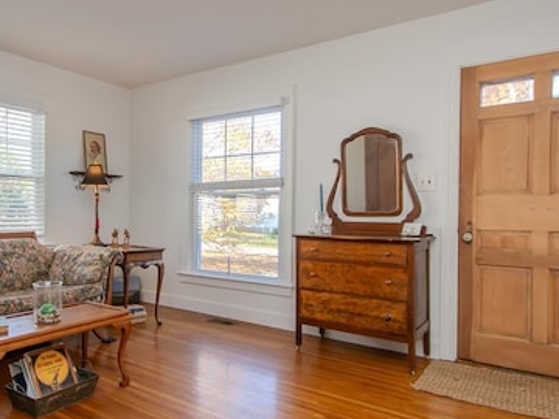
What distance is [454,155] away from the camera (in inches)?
139

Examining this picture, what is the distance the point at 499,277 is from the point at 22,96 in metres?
4.36

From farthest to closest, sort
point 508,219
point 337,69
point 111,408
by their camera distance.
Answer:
point 337,69, point 508,219, point 111,408

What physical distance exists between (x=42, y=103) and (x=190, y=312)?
2.66 metres

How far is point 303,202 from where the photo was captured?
4148 millimetres

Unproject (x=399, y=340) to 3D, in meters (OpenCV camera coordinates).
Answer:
(0.79, 0.89, 3.20)

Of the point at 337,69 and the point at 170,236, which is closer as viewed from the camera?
the point at 337,69

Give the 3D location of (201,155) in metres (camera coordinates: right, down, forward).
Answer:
(-0.89, -0.59, 4.83)

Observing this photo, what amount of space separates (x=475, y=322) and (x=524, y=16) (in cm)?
214

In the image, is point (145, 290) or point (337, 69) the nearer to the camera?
point (337, 69)

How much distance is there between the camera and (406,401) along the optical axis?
2.74 m

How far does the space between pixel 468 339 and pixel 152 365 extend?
7.46ft

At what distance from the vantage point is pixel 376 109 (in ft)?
12.6

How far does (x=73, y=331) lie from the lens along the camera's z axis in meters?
2.31

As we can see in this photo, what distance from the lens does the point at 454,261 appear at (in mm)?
3524

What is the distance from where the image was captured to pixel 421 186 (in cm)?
365

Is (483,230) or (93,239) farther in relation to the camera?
(93,239)

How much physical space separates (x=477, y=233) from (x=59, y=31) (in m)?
3.62

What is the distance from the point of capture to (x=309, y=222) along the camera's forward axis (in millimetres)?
4121

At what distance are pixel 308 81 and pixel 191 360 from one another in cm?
261

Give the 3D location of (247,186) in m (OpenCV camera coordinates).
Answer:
(-0.35, -0.23, 4.47)

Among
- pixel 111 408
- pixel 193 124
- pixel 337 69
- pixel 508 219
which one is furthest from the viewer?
pixel 193 124

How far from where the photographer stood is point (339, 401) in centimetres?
267
